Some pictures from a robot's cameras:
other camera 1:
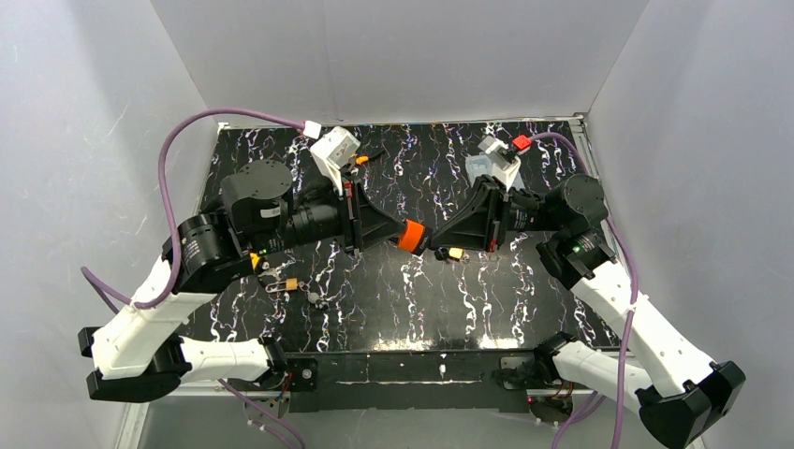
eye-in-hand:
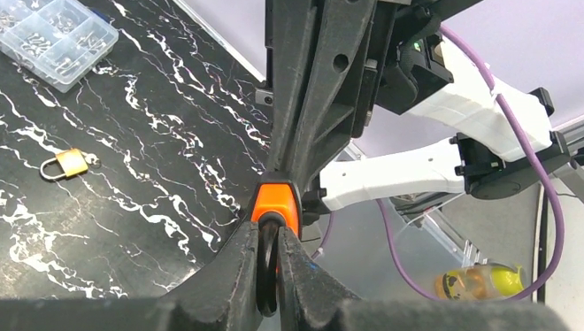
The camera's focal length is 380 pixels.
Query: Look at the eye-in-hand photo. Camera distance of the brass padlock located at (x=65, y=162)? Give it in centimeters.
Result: approximately 51.8 cm
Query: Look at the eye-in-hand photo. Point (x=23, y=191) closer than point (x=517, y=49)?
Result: yep
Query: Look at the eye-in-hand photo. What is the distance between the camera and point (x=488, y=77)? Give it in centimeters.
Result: approximately 38.4 cm
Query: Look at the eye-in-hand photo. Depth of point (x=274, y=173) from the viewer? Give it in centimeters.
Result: approximately 17.9 cm
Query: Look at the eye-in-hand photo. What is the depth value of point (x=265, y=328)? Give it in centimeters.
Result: approximately 59.3 cm
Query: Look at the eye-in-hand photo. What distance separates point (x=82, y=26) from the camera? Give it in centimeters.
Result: approximately 59.1 cm
